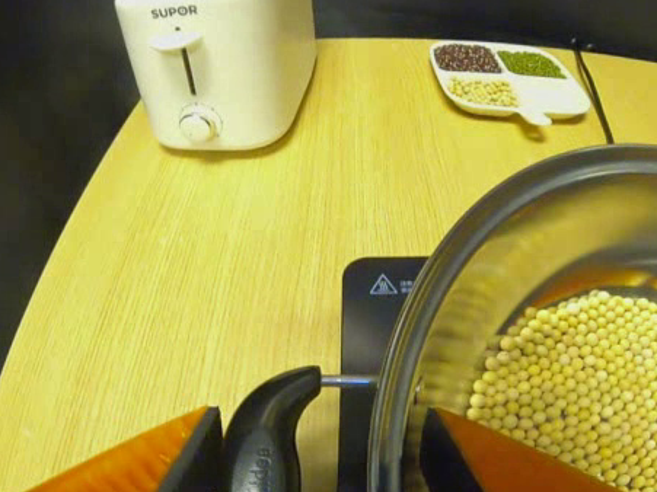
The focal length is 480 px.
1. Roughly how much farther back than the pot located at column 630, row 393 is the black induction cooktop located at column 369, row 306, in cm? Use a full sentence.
The additional distance from the camera to the black induction cooktop located at column 369, row 306, beyond the pot located at column 630, row 393, is 6.6 centimeters.
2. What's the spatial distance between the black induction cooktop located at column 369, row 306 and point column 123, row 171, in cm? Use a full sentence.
Measured point to point, the black induction cooktop located at column 369, row 306 and point column 123, row 171 are 27.8 centimeters apart.
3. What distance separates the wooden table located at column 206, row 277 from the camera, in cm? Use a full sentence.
Relative to the camera, the wooden table located at column 206, row 277 sits at a depth of 30.2 centimeters.
